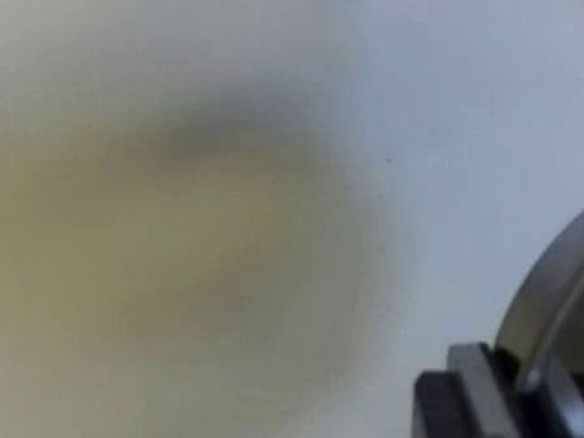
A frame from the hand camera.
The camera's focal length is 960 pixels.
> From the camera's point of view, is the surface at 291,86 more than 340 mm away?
No.
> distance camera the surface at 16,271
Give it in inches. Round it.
Maybe 9 in.
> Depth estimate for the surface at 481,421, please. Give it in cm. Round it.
Roughly 14 cm.
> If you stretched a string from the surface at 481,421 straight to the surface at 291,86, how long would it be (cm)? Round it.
Roughly 11 cm in a straight line.
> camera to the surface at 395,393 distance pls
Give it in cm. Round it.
Close to 25 cm.
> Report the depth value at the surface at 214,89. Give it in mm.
I'd estimate 222 mm.
